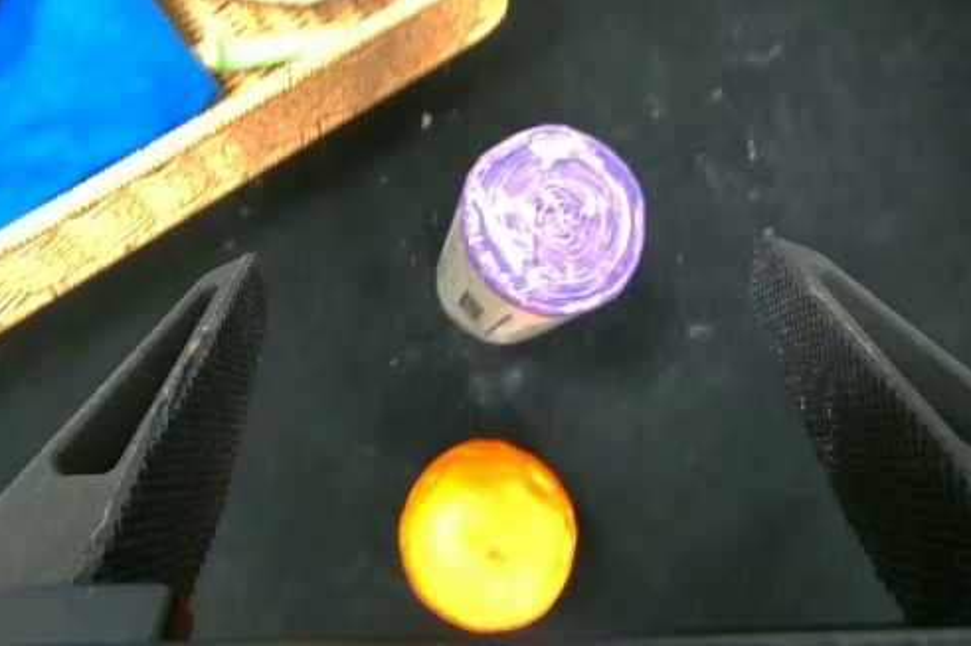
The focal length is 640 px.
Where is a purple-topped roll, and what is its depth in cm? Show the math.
Location: (544, 240)
Endpoints: (458, 211), (633, 268)
Size in pixels = √((633 − 458)² + (268 − 211)²) = 184 px
Real size ≈ 6.0 cm
Depth = focal length × real size ÷ size in pixels = 640 × 6.0 ÷ 184 = 20.9 cm
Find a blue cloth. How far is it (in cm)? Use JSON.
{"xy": [18, 70], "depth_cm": 24.7}
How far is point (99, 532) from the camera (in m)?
0.07
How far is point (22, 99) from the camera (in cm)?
24.9
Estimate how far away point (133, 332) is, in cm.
29.2
